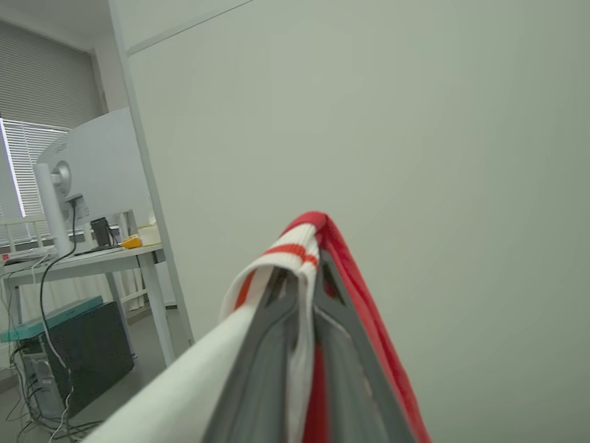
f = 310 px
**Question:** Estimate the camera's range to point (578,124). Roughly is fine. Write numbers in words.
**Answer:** five hundred seven millimetres

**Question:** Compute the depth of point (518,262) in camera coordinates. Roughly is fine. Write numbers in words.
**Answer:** five hundred fifty-six millimetres

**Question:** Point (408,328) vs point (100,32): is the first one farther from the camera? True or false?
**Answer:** false

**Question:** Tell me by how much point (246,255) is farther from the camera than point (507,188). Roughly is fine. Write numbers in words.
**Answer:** one hundred seventy-two millimetres

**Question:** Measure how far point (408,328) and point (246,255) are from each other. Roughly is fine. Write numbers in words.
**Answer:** three hundred ninety-three millimetres

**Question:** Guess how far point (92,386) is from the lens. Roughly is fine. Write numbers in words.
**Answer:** one thousand five hundred ninety-seven millimetres

